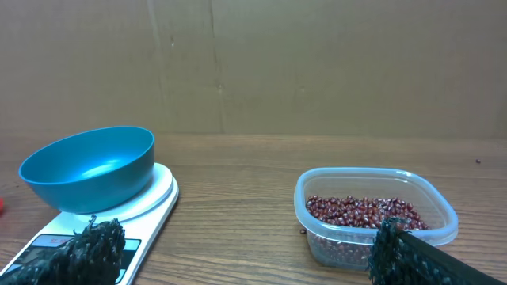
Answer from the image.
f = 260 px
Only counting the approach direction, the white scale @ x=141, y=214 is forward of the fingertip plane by 20.2cm.
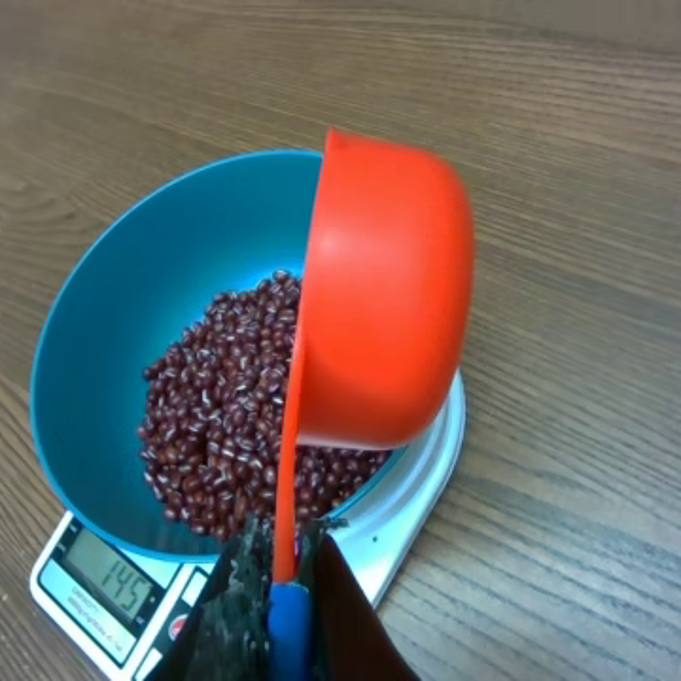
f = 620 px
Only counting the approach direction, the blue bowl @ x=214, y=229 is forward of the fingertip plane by 21.1cm.
